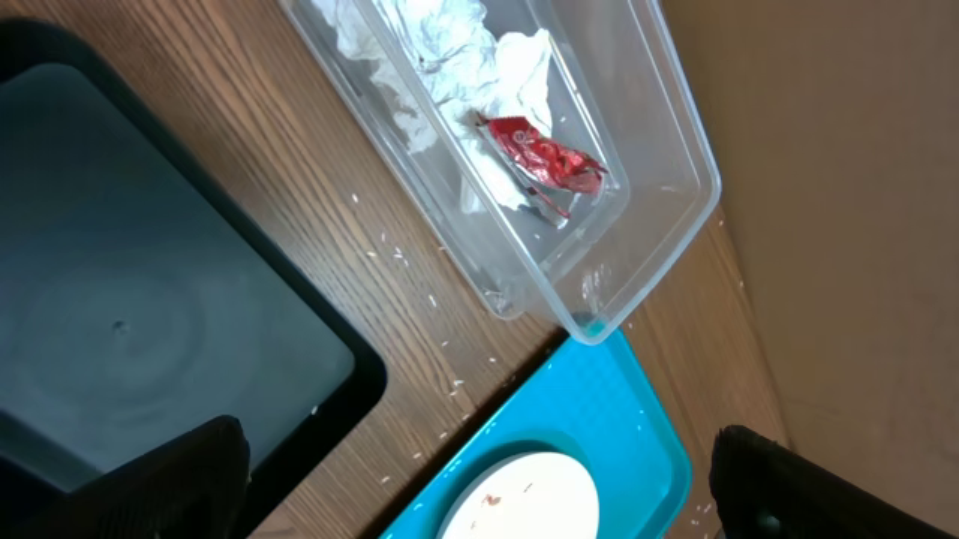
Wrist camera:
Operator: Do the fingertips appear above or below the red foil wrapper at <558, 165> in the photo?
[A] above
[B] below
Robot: [B] below
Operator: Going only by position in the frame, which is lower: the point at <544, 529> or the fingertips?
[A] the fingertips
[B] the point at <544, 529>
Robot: [B] the point at <544, 529>
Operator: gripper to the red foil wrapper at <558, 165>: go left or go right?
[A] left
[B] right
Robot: [B] right
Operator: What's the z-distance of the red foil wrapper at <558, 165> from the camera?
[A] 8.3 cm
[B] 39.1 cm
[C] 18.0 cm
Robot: [B] 39.1 cm
